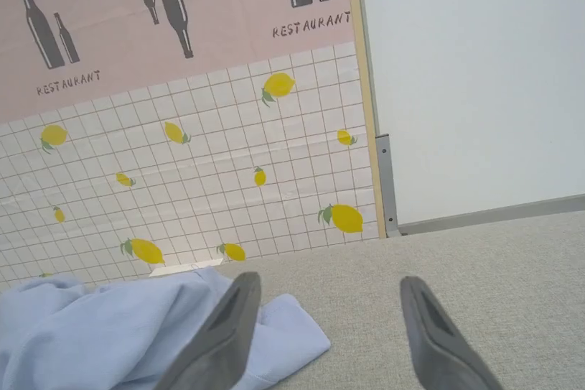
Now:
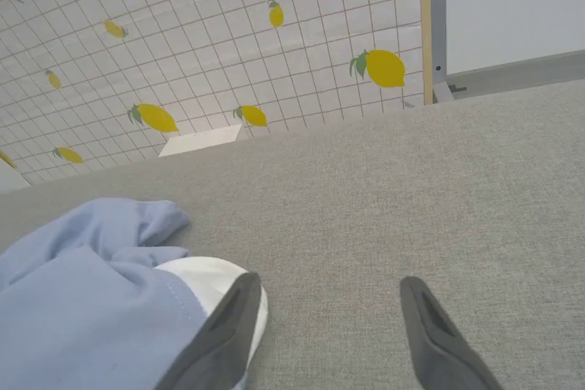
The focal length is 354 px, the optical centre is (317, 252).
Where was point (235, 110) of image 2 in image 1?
[219, 247]
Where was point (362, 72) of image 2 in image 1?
[328, 220]
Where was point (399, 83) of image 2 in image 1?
[358, 229]
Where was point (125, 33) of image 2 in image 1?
[132, 183]
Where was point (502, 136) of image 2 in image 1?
[424, 262]
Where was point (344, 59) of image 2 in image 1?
[314, 210]
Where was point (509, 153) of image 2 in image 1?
[429, 273]
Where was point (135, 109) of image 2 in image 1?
[128, 243]
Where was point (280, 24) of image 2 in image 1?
[262, 184]
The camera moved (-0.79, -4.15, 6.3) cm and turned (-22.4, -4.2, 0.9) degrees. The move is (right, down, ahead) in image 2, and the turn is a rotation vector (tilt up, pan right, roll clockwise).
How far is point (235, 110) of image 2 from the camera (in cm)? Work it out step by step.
Same point in image 1: (219, 247)
Lens distortion: small
Corrected for the turn = (219, 247) rotated by (22.4, 4.2, -0.9) degrees = (238, 103)
Shift in y = 103 - 110 = -7 px, too small to triangulate
Estimated depth ≈ 82.6 cm
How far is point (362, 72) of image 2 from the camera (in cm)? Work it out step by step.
Same point in image 1: (328, 220)
Lens distortion: small
Corrected for the turn = (328, 220) rotated by (22.4, 4.2, -0.9) degrees = (356, 66)
Shift in x = 356 - 362 = -6 px, too small to triangulate
Estimated depth ≈ 73.1 cm
